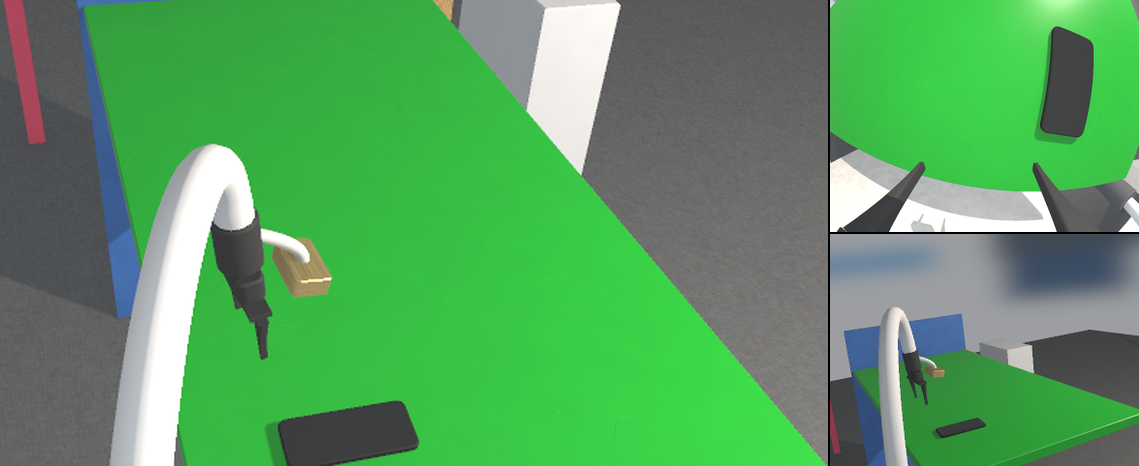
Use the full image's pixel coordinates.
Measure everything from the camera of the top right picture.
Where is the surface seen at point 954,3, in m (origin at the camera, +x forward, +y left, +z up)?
(0.136, 0.045, 0.164)

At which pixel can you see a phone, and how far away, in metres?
[1068, 84], 0.134 metres

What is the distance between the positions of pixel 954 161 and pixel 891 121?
12.3 centimetres

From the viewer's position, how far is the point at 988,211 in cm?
45.1

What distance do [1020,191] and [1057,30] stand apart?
70.0cm

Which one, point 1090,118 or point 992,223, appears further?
point 992,223

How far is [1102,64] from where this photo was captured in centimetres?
12.9

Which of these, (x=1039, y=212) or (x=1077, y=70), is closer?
(x=1077, y=70)

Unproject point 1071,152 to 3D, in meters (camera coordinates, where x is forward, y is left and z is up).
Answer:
(0.155, -0.129, -0.053)

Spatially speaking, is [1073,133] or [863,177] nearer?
[1073,133]

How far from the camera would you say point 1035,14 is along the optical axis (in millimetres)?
129

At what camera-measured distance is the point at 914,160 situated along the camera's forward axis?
0.595 ft

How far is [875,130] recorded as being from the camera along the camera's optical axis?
0.182m

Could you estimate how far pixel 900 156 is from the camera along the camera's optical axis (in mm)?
183

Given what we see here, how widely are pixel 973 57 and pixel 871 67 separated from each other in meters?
0.196

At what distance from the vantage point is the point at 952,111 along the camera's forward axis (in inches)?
6.37

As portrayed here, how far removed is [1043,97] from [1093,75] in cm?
9.4

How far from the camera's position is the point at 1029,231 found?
33.7cm
